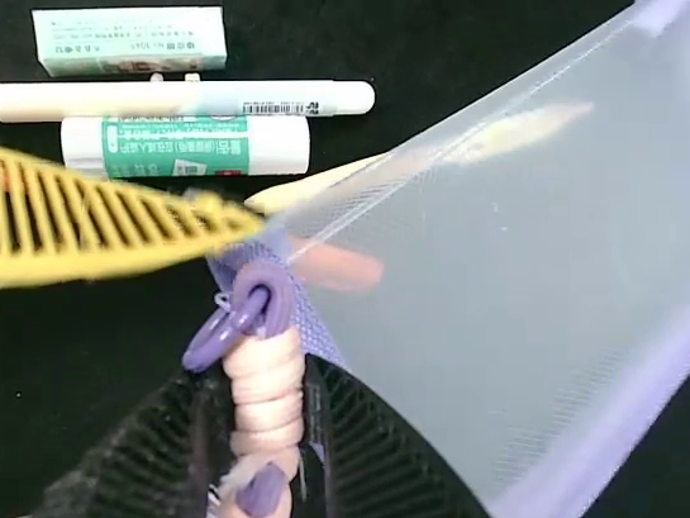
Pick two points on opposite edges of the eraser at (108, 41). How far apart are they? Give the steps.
Physical size ≈ 6.2 cm
Edge pixels: (35, 44), (224, 37)
Apparent size = √((224 - 35)² + (44 - 37)²) = 189 px
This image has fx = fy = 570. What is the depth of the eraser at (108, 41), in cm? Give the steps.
Distance = focal length × physical size / apparent size = 570 × 6.2 / 189 = 18.7 cm
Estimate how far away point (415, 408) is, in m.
0.18
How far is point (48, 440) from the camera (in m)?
0.22
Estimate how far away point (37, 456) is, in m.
0.22
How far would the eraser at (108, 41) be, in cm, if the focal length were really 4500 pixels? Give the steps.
Distance = focal length × physical size / apparent size = 4500 × 6.2 / 189 = 147.6 cm
